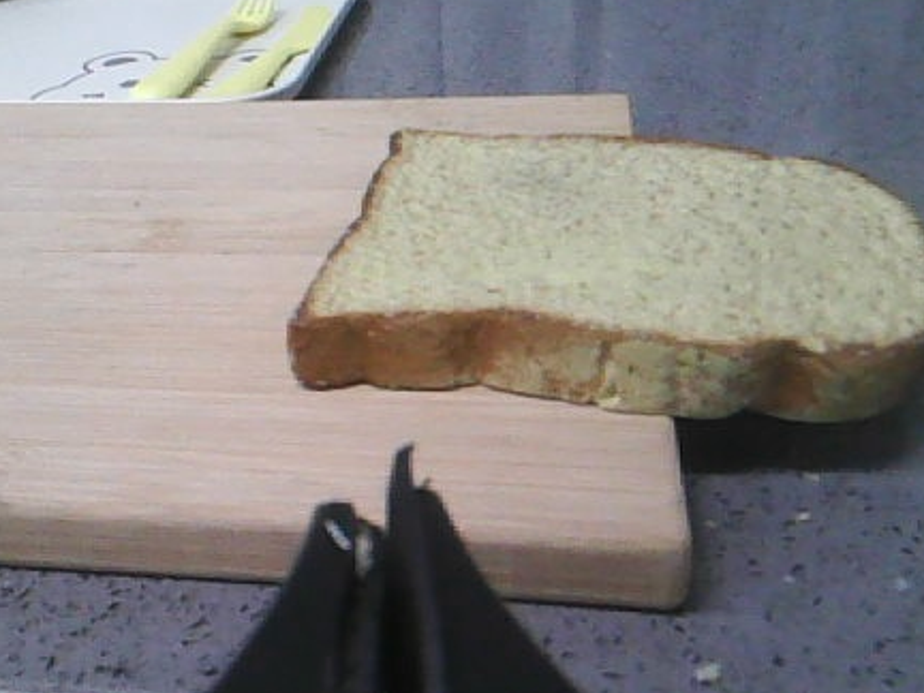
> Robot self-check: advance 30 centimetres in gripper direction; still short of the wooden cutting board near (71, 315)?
No
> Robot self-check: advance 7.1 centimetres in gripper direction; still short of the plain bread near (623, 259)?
Yes
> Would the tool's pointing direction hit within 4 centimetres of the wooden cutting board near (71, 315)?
No
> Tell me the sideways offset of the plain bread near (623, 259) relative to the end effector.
Right: 0.058 metres
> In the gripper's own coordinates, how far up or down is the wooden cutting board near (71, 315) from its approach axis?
Down: 0.034 metres
